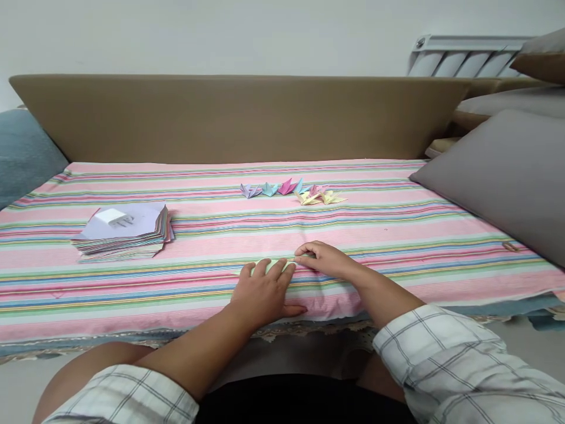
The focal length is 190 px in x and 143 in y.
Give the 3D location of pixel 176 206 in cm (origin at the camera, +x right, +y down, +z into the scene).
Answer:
(-29.1, -2.0, 48.9)

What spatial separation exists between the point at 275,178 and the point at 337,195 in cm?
19.0

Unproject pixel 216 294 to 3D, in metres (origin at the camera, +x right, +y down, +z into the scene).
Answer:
(-0.117, 0.193, 0.323)

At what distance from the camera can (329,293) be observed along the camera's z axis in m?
0.35

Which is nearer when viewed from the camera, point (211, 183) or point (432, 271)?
point (432, 271)

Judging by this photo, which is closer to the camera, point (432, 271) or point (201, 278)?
point (201, 278)

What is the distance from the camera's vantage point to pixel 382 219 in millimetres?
526

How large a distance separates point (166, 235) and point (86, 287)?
165 mm

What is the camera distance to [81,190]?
1.786 feet

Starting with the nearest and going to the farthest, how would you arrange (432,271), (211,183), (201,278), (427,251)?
(201,278), (432,271), (427,251), (211,183)

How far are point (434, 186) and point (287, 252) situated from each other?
0.59m

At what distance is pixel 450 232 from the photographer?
48.3 centimetres

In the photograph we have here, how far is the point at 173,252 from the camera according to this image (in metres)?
0.37

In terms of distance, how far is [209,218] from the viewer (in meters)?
0.46

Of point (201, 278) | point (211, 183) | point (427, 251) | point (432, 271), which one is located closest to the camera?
point (201, 278)

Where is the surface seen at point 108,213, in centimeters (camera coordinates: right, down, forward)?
(-34.9, 0.4, 34.5)

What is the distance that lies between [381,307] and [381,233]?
0.24 meters

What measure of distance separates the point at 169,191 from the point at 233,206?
23.3cm

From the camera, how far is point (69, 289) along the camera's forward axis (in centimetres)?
29.3

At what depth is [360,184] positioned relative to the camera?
0.63 meters

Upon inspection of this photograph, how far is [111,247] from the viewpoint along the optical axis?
0.33 m

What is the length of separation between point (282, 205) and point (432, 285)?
36.9 centimetres
